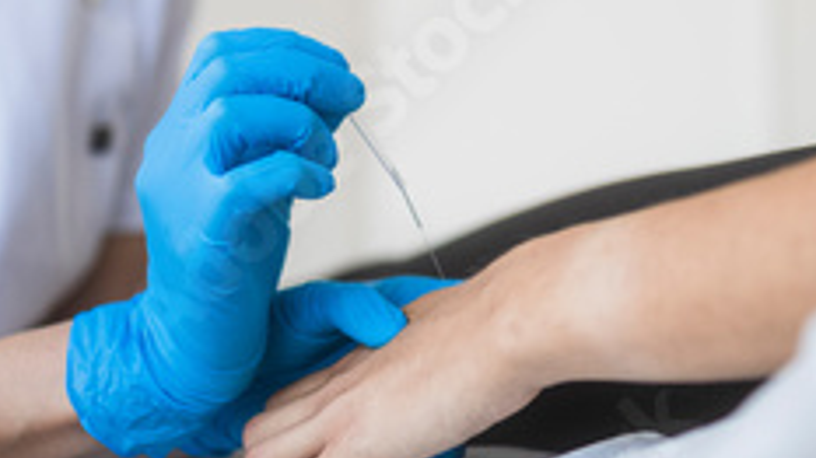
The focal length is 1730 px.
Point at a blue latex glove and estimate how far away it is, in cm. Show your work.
Position in the image: (211, 239)
Edge pixels: (120, 452), (295, 36)
Size in pixels = √((295 − 120)² + (452 − 36)²) = 451 px
True size ≈ 15.7 cm
Distance = focal length × true size / size in pixels = 1730 × 15.7 / 451 = 60.2 cm
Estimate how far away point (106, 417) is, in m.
0.61
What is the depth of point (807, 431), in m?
0.42
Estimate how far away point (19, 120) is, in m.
0.79
